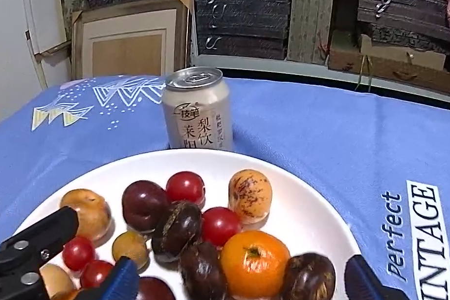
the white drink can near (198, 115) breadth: 6.1 centimeters
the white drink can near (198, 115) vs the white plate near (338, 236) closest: The white plate
